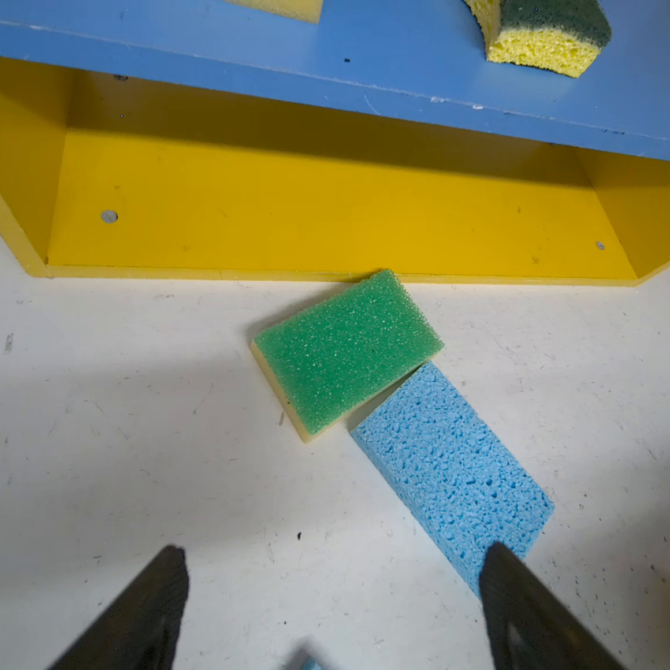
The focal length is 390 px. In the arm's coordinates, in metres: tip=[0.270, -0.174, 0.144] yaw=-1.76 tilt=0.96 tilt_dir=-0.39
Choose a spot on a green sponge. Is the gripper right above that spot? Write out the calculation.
Green sponge: at (358, 340)
Where the gripper would land: (260, 556)
Offset right in the picture ≈ 0.053 m
Offset up in the picture ≈ 0.117 m
Picture right, in the arm's axes = (cos(yaw), sin(yaw)) = (cos(-1.76), sin(-1.76)) = (-0.188, -0.982)
Picture up, in the arm's axes = (-sin(yaw), cos(yaw)) = (0.982, -0.188)
Move = offset right × picture right + offset up × picture up = 0.053 × (-0.188, -0.982) + 0.117 × (0.982, -0.188) = (0.105, -0.074) m
Target = tip + move = (0.270, -0.174) + (0.105, -0.074) = (0.375, -0.248) m
Length of the move = √(0.105² + (-0.074)²) = 0.128 m
Lined up (within 0.02 m)? 0.128 ≥ 0.02, so no
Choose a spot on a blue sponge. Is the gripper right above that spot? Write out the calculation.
Blue sponge: at (474, 499)
Where the gripper would land: (260, 556)
Offset right in the picture ≈ 0.127 m
Offset up in the picture ≈ 0.027 m
Picture right, in the arm's axes = (cos(yaw), sin(yaw)) = (cos(-1.76), sin(-1.76)) = (-0.188, -0.982)
Picture up, in the arm's axes = (-sin(yaw), cos(yaw)) = (0.982, -0.188)
Move = offset right × picture right + offset up × picture up = 0.127 × (-0.188, -0.982) + 0.027 × (0.982, -0.188) = (0.003, -0.130) m
Target = tip + move = (0.270, -0.174) + (0.003, -0.130) = (0.273, -0.304) m
Length of the move = √(0.003² + (-0.130)²) = 0.130 m
Lined up (within 0.02 m)? 0.130 ≥ 0.02, so no
